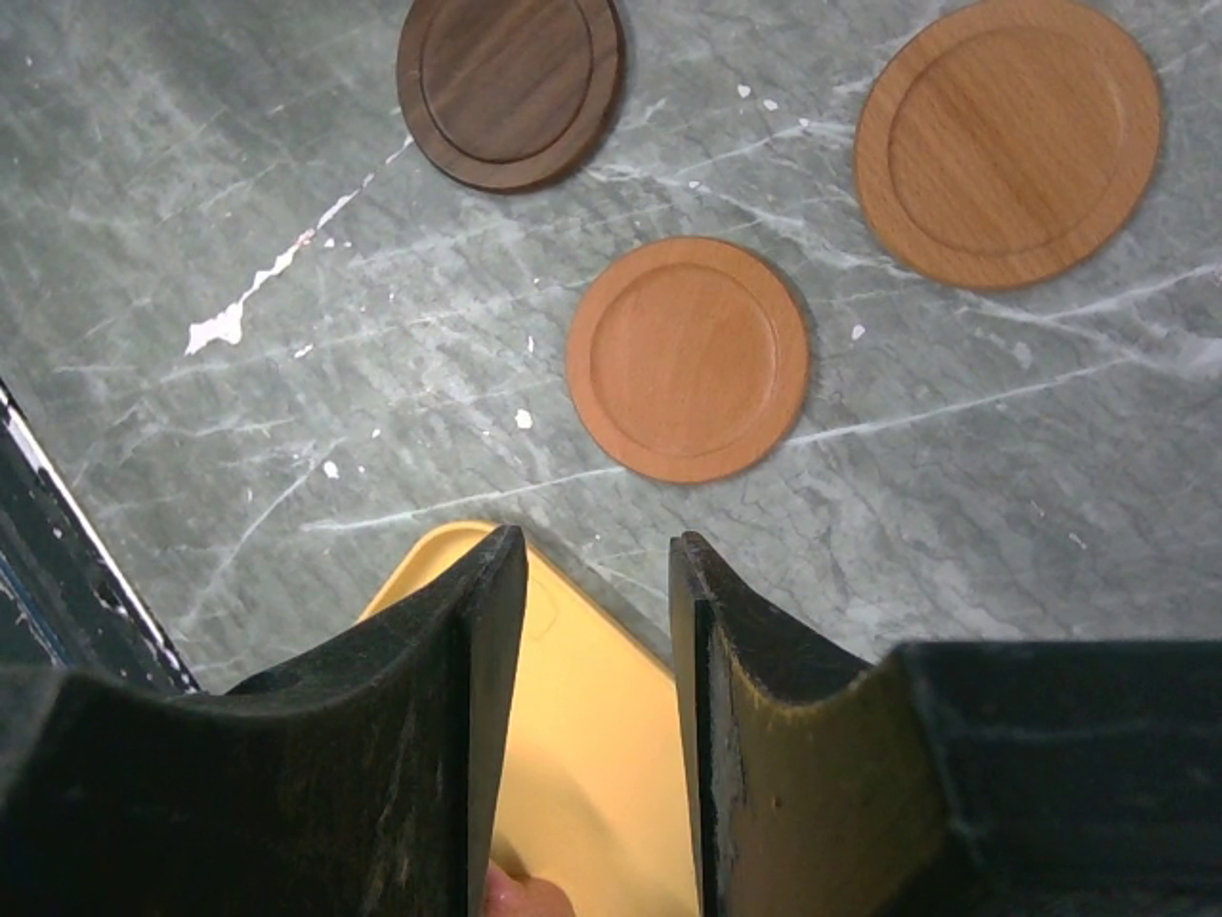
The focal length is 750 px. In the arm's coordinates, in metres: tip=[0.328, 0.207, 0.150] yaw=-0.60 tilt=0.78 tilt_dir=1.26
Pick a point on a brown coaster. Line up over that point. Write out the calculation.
Brown coaster: at (1007, 132)
Spot straight below the gripper: (714, 448)
Error right in the picture ≈ 0.092 m
Error up in the picture ≈ 0.107 m
Picture right, in the arm's axes = (cos(yaw), sin(yaw)) = (cos(-0.60), sin(-0.60)) = (0.825, -0.565)
Picture up, in the arm's axes = (-sin(yaw), cos(yaw)) = (0.565, 0.825)
Move = error right · picture right + error up · picture up = 0.092 · (0.825, -0.565) + 0.107 · (0.565, 0.825) = (0.136, 0.036) m
Target = tip + move = (0.328, 0.207) + (0.136, 0.036) = (0.464, 0.243) m
Length of the move = √(0.136² + 0.036²) = 0.141 m
Lined up before the move (within 0.02 m)? 0.141 ≥ 0.02, so no
